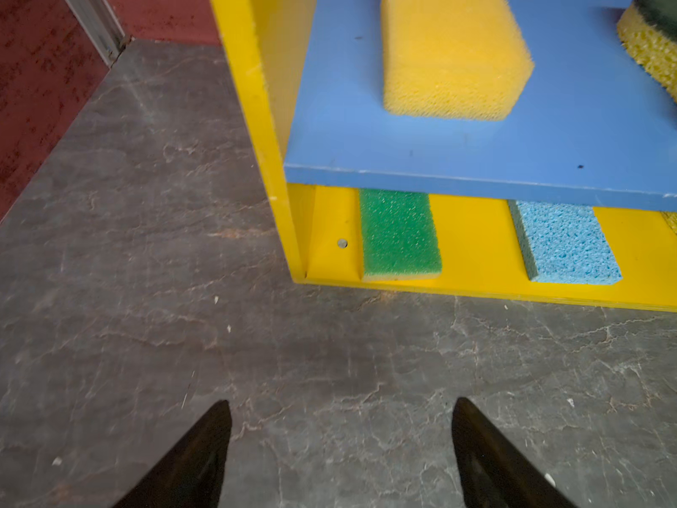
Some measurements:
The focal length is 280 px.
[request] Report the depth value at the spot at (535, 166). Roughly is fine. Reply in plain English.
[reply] I'd say 0.14 m.
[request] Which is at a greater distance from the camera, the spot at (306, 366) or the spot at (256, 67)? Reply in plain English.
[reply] It's the spot at (306, 366).
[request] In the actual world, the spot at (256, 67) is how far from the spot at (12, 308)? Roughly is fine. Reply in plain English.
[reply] Roughly 0.32 m in a straight line.
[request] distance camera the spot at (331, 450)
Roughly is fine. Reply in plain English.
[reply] It's about 0.21 m away.
